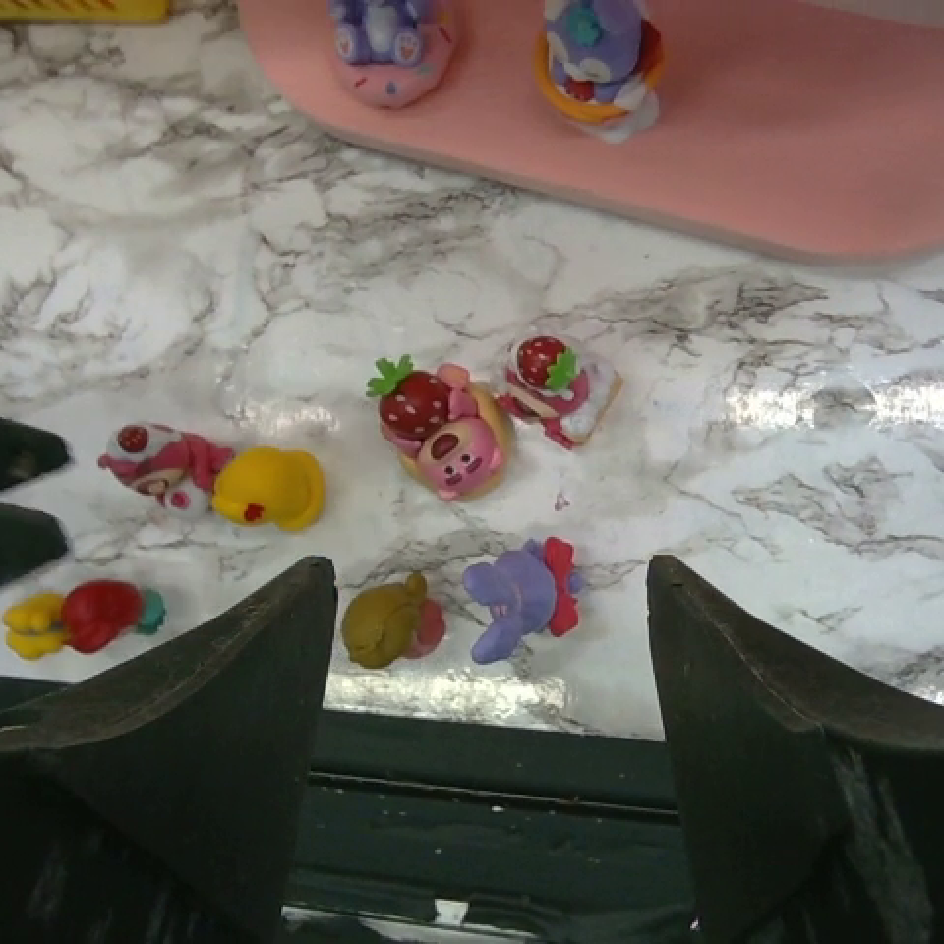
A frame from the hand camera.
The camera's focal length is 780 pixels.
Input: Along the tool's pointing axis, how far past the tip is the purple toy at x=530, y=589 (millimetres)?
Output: 90 millimetres
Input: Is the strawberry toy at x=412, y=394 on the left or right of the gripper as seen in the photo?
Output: left
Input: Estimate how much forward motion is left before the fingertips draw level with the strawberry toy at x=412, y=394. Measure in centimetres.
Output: 15.9 centimetres
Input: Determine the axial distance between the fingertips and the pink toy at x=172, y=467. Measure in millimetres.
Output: 160 millimetres
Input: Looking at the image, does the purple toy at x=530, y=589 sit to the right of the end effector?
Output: yes
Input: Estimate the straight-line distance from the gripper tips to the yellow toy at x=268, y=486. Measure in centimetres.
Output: 22.5 centimetres
